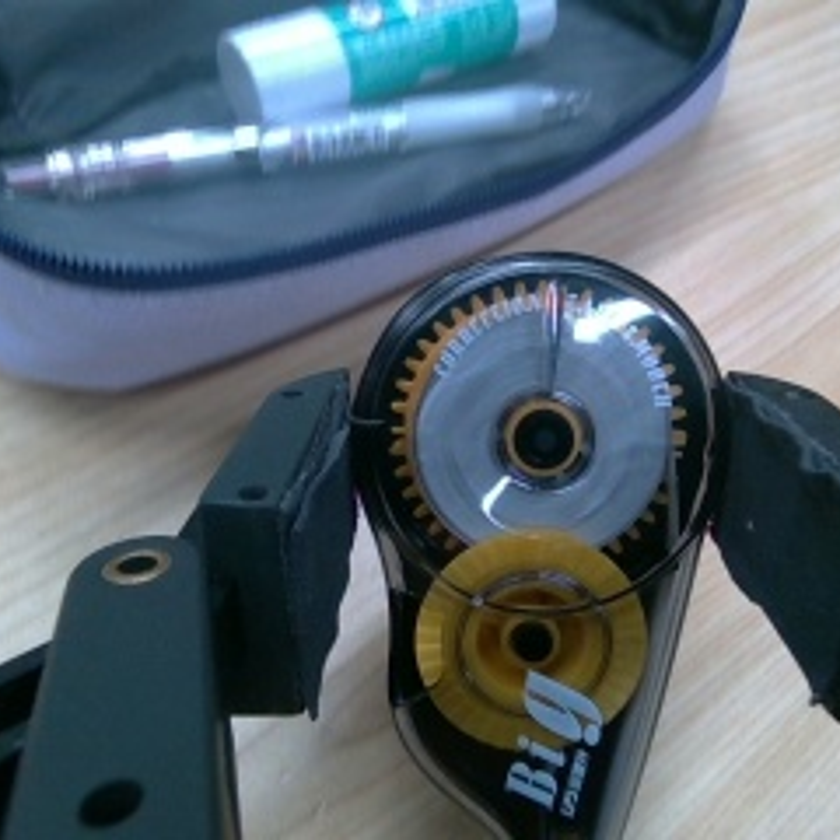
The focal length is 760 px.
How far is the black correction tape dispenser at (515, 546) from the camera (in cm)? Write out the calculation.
Real size ≈ 3.8 cm
Edges: (379, 546), (698, 546)
Apparent size = 698 - 379 = 319 px
Distance = focal length · real size / apparent size = 760 · 3.8 / 319 = 9.1 cm
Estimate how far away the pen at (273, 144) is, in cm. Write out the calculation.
Real size ≈ 15.2 cm
Edges: (6, 182), (584, 101)
Apparent size = √((584 - 6)² + (182 - 101)²) = 584 px
Distance = focal length · real size / apparent size = 760 · 15.2 / 584 = 19.8 cm
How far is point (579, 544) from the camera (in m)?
0.085
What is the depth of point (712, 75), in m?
0.187
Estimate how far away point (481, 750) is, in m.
0.089
